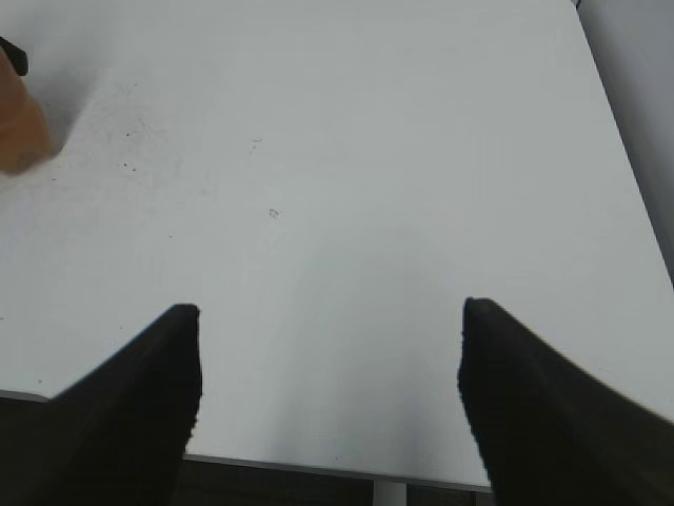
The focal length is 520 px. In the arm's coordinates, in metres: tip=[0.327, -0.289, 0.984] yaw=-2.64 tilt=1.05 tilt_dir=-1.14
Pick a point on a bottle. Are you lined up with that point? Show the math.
Bottle: pixel (19, 120)
Where the gripper would land, going straight down: (286, 497)
Gap right in the picture ≈ -0.202 m
Gap up in the picture ≈ 0.239 m
Picture right, in the arm's axes = (cos(yaw), sin(yaw)) = (cos(-2.64), sin(-2.64)) = (-0.877, -0.481)
Picture up, in the arm's axes = (-sin(yaw), cos(yaw)) = (0.481, -0.877)
Move = gap right * picture right + gap up * picture up = -0.202 * (-0.877, -0.481) + 0.239 * (0.481, -0.877) = (0.292, -0.112) m
New position = tip + move = (0.327, -0.289) + (0.292, -0.112) = (0.619, -0.401) m
Length of the move = sqrt(0.292^2 + (-0.112)^2) = 0.313 m
Lined up (within 0.02 m)? 0.313 >= 0.02, so no
